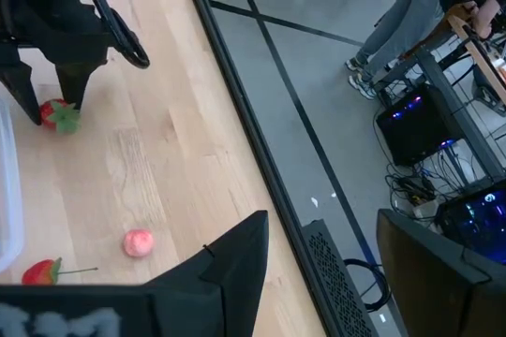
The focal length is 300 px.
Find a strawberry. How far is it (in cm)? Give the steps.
Position in the image: (59, 112)
Endpoints: (60, 99), (60, 133)
Apparent size = 133 - 99 = 34 px
Physical size ≈ 3.6 cm
Distance = focal length * physical size / apparent size = 300 * 3.6 / 34 = 31.8 cm
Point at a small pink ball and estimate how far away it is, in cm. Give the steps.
Position in the image: (138, 242)
Endpoints: (123, 243), (153, 243)
Apparent size = 153 - 123 = 30 px
Physical size ≈ 3.0 cm
Distance = focal length * physical size / apparent size = 300 * 3.0 / 30 = 30.0 cm
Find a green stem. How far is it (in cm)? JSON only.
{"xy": [95, 268], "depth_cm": 30.1}
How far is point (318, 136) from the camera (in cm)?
200.5
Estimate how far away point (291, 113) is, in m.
1.958
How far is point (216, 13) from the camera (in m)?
1.977
